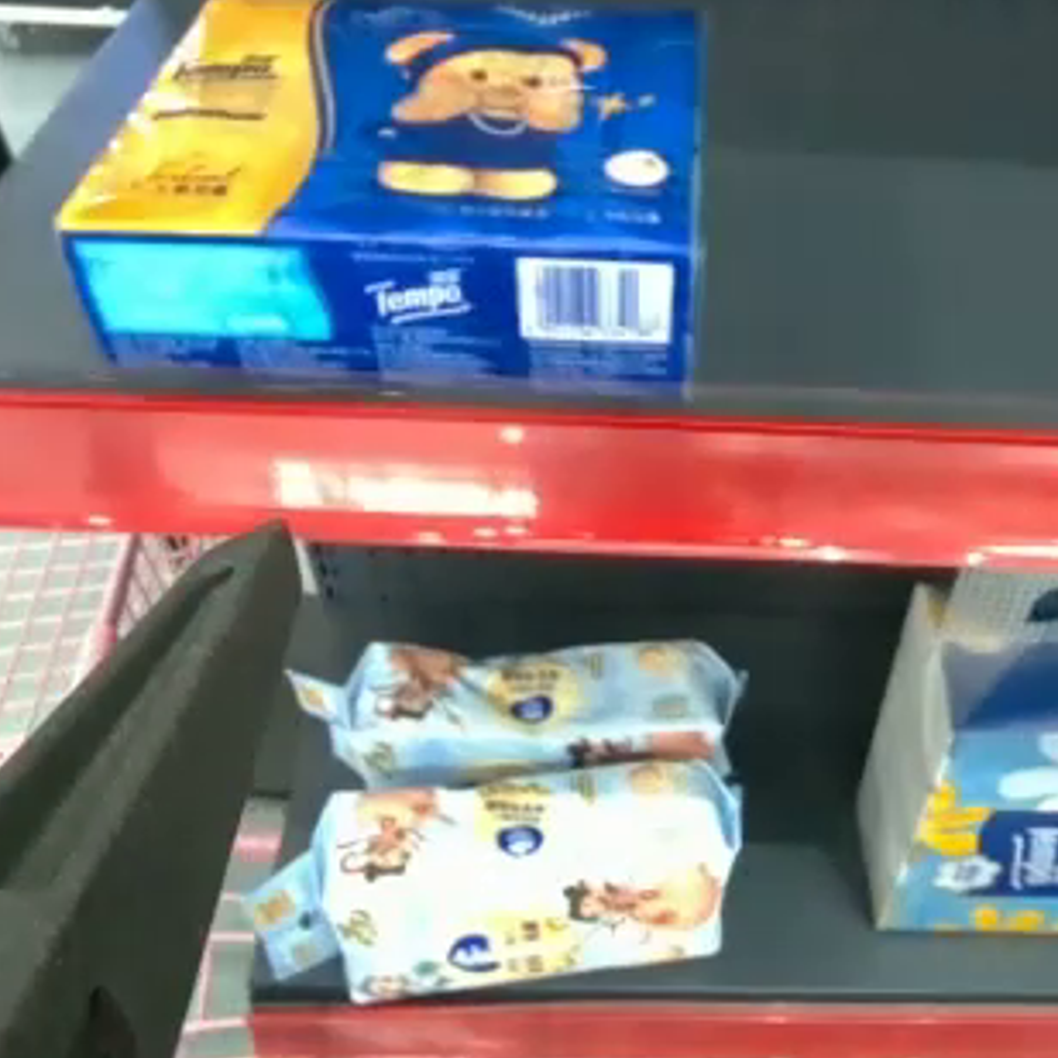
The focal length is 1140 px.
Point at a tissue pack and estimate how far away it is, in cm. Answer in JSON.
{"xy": [383, 200], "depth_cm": 28.7}
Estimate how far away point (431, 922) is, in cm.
58.1
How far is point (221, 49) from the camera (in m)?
0.344
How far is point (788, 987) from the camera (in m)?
0.645
